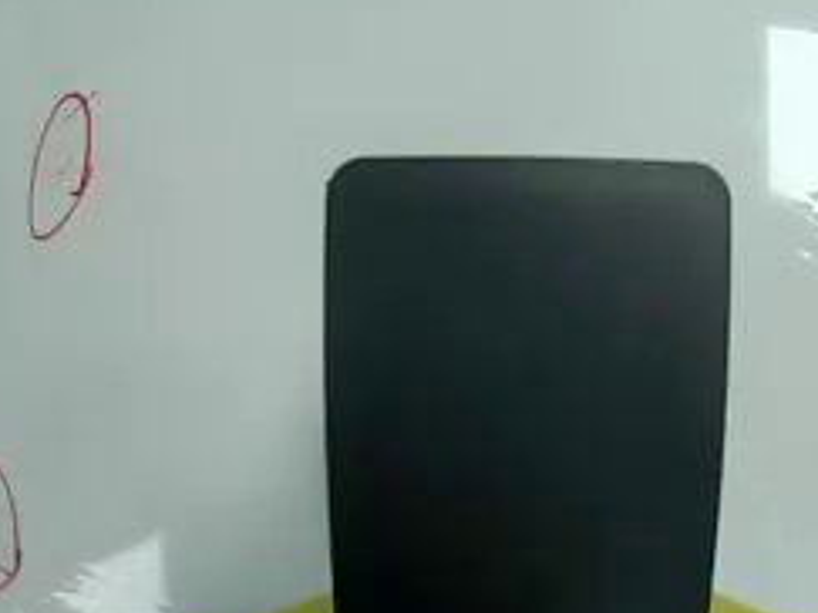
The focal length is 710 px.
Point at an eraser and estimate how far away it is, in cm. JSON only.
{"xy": [523, 503], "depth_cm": 8.4}
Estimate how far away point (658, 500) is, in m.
0.083
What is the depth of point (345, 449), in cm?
8.4
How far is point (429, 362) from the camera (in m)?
0.083
